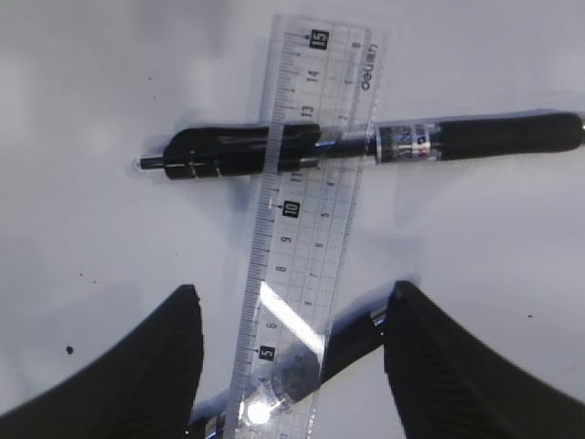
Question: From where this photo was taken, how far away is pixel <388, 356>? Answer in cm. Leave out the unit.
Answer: 11.5

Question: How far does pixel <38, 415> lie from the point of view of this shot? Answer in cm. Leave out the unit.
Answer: 6.4

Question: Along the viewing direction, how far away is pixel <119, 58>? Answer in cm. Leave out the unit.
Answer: 14.2

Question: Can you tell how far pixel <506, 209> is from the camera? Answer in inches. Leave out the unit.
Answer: 5.6

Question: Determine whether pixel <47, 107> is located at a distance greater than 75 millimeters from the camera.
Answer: Yes

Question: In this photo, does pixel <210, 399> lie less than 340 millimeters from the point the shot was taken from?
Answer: Yes

